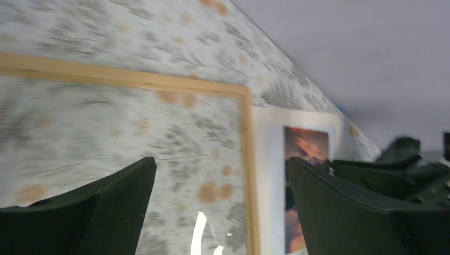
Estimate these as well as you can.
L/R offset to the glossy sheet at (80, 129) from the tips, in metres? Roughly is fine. left by 0.18 m
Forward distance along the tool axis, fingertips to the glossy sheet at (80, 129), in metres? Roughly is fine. 0.10 m
